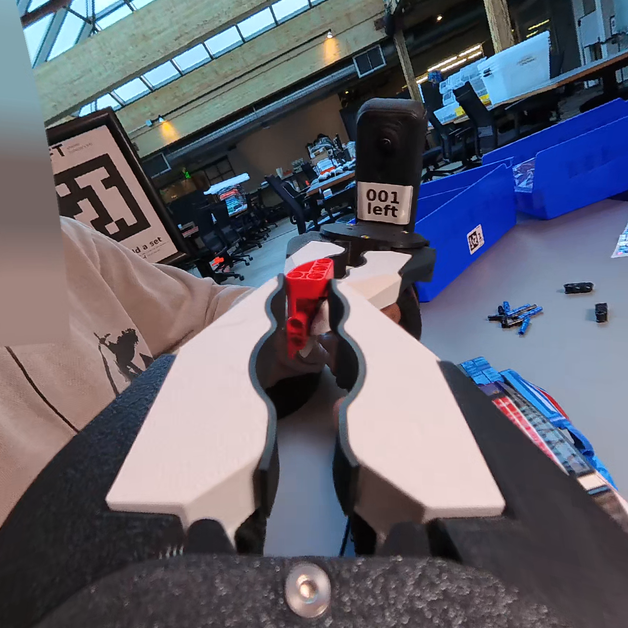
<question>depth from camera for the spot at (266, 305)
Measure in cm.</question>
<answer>around 11.5 cm</answer>
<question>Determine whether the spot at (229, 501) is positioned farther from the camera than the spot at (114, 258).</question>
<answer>no</answer>
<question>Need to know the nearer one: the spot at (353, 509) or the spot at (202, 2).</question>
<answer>the spot at (353, 509)</answer>
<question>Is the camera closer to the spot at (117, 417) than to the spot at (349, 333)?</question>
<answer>yes</answer>
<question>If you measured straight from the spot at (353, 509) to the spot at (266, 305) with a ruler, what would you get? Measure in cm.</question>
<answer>around 6.0 cm</answer>
